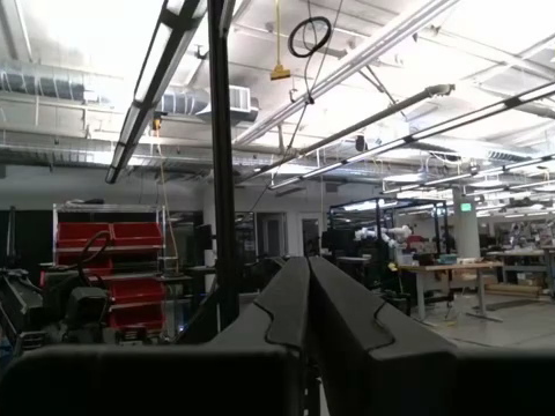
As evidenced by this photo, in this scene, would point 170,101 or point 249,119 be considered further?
point 249,119

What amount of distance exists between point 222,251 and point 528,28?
12.646ft

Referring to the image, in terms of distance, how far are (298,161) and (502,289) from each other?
137.51 inches

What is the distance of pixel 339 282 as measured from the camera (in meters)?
0.087

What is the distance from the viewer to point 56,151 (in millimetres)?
4331

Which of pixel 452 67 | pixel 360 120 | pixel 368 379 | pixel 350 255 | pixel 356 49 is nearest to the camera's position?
pixel 368 379

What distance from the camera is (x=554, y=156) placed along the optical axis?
491.1 cm

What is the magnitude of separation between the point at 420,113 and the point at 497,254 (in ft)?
7.251

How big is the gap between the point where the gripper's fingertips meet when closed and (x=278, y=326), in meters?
0.044

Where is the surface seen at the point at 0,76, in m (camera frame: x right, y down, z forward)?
(-2.551, -1.208, 3.402)

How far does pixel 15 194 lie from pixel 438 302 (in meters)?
5.633

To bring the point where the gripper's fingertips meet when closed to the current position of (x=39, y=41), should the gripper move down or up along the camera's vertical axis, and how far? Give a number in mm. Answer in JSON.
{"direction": "up", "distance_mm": 1457}

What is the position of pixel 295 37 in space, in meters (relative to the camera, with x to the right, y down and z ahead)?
(0.161, -1.542, 3.390)

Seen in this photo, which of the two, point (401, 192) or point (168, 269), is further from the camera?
point (401, 192)

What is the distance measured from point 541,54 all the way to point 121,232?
4.777m

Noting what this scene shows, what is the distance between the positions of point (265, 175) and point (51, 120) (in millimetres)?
2673

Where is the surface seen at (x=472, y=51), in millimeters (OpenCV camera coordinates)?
(1832, -1474, 3521)

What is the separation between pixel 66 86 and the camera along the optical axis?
3577 millimetres

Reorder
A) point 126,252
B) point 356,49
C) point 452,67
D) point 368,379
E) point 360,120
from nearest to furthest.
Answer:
1. point 368,379
2. point 356,49
3. point 452,67
4. point 126,252
5. point 360,120

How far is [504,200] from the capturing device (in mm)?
5266

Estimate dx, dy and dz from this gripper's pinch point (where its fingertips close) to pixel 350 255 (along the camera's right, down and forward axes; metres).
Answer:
(0.973, 0.625, 4.922)

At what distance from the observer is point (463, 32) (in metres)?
3.336

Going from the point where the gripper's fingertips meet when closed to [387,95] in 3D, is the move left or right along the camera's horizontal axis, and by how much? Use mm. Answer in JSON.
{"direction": "right", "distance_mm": 1137}

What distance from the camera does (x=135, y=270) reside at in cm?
415.9

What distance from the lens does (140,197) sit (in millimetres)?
4793

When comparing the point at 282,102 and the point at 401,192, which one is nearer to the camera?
the point at 282,102

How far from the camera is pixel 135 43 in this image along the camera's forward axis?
3279mm
